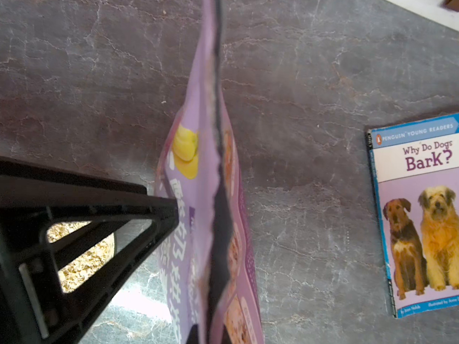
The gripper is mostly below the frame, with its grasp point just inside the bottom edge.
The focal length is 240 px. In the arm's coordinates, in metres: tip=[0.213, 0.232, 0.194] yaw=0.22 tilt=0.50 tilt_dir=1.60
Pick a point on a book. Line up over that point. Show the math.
Book: pixel (432, 156)
Where the gripper would land: (190, 251)
Offset right in the picture ≈ 0.308 m
Offset up in the picture ≈ 0.111 m
Picture right, in the arm's axes = (cos(yaw), sin(yaw)) = (cos(0.22), sin(0.22)) = (0.976, 0.218)
Picture up, in the arm's axes = (-sin(yaw), cos(yaw)) = (-0.218, 0.976)
Move = offset right × picture right + offset up × picture up = 0.308 × (0.976, 0.218) + 0.111 × (-0.218, 0.976) = (0.276, 0.175) m
Target = tip + move = (0.213, 0.232) + (0.276, 0.175) = (0.489, 0.407) m
Length of the move = √(0.276² + 0.175²) = 0.327 m
Lined up already (within 0.02 m)? 0.327 ≥ 0.02, so no
